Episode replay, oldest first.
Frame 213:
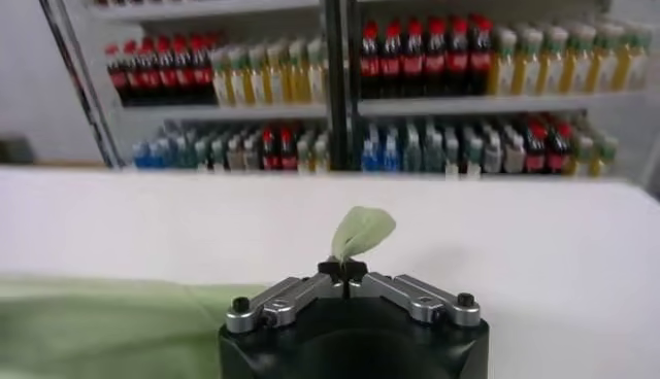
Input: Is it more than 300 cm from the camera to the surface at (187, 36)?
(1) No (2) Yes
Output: 1
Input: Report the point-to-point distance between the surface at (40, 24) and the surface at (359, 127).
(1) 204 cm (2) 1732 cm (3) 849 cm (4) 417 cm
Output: 1
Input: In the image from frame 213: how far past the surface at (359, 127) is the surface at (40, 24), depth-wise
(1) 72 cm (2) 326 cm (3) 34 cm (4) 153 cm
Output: 1
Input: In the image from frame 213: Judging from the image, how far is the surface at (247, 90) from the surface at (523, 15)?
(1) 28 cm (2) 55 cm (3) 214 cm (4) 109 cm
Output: 4
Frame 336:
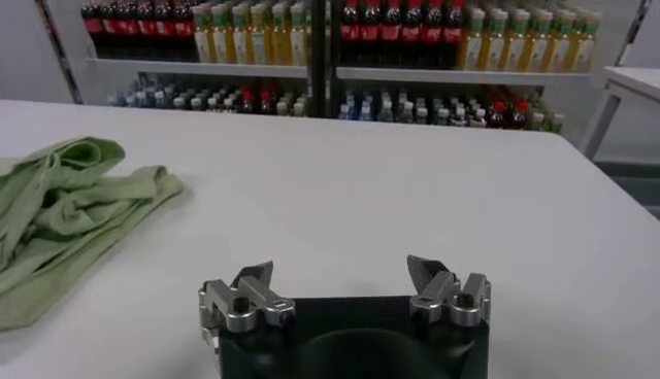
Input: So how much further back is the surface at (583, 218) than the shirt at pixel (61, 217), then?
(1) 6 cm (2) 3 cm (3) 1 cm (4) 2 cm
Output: 1
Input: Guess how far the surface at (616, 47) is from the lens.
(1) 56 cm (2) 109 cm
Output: 2
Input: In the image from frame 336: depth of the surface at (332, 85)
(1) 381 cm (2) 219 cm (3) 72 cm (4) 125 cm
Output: 4
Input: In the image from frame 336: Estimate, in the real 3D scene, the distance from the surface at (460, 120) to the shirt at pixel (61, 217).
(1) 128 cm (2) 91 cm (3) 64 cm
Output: 1
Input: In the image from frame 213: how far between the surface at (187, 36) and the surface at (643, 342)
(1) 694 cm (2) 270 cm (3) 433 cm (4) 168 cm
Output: 4
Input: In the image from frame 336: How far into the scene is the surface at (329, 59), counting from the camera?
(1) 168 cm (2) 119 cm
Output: 2
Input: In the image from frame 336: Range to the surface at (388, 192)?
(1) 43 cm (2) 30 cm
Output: 1
